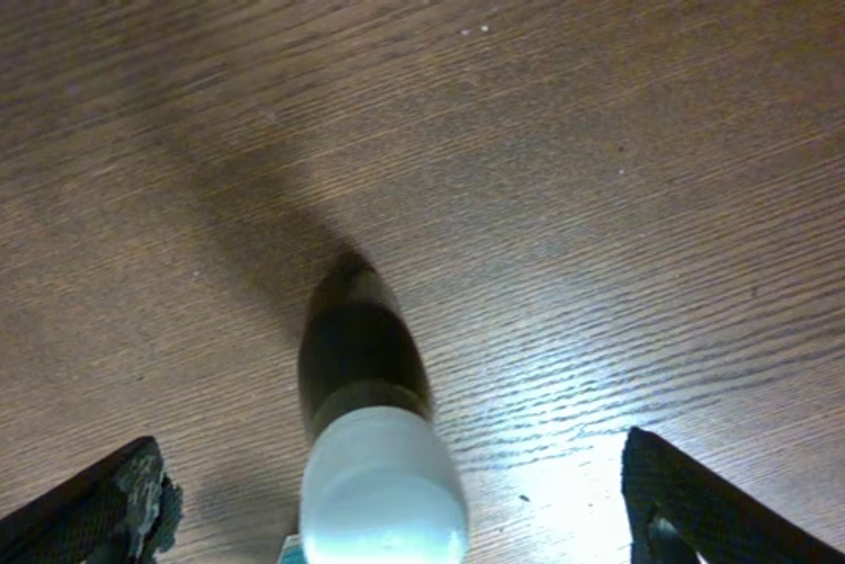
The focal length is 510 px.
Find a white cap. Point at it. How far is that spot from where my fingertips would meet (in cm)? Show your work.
Where the fingertips would meet: at (373, 467), depth: about 9.5 cm
White cap: at (384, 500), depth: about 8.2 cm
Ahead = object depth - fingertip depth = 8.2 - 9.5 = -1.3 cm
Right of the fingertips: about 0.2 cm
Down from the fingertips: about 0.1 cm
Distance = sqrt(ahead^2 + right^2 + down^2) = sqrt((-1.3)^2 + 0.2^2 + 0.1^2) = 1.3 cm
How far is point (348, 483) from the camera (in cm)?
8.4
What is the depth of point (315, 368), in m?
0.127
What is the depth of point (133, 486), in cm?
8.3
